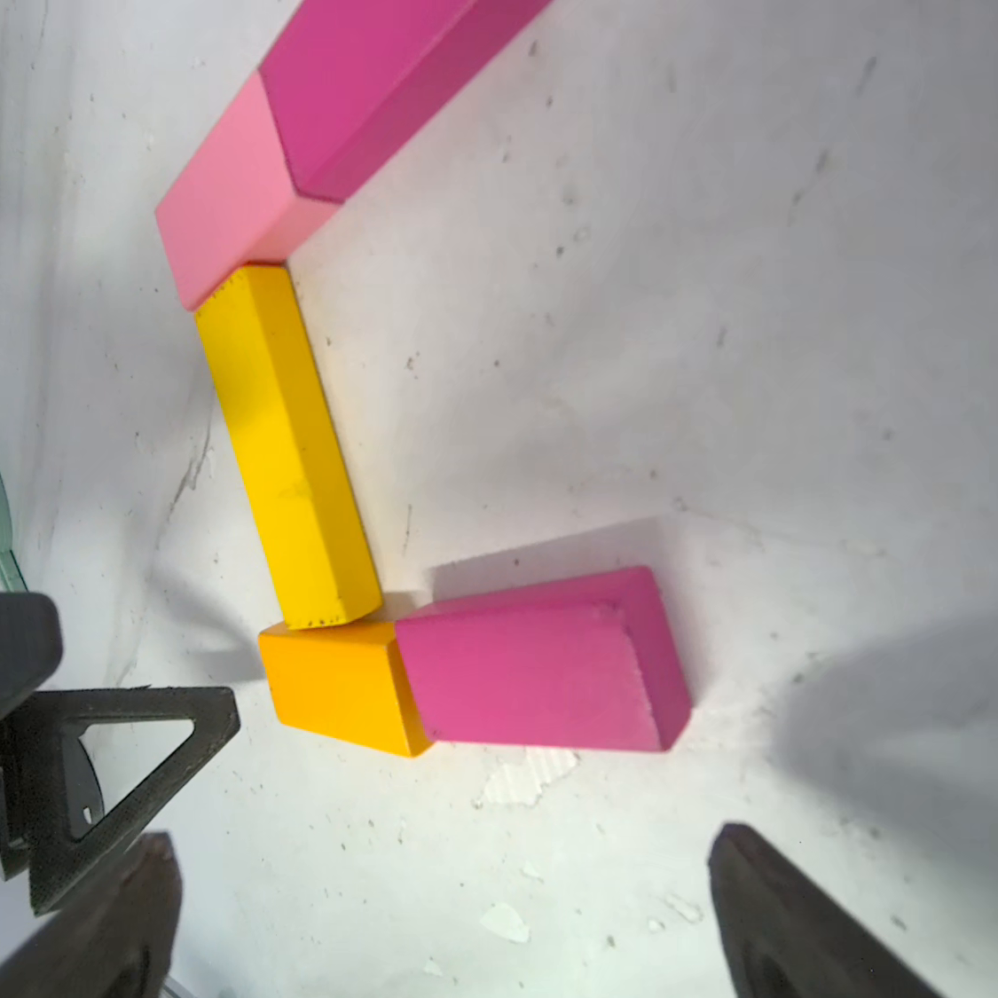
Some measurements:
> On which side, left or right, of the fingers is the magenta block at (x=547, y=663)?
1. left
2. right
2
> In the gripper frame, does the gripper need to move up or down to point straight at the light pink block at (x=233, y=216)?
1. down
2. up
2
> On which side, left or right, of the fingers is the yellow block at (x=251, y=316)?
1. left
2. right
1
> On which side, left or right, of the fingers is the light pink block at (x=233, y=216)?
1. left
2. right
1
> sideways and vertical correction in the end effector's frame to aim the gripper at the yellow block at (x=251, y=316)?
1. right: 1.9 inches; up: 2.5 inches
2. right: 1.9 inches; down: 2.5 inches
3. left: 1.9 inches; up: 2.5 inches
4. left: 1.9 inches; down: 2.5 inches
3
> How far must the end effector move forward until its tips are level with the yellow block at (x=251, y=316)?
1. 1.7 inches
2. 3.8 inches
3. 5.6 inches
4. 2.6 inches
2
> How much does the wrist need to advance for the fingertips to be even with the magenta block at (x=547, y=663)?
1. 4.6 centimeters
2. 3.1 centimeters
2
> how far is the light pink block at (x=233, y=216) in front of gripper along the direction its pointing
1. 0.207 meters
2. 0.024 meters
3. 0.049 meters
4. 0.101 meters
4
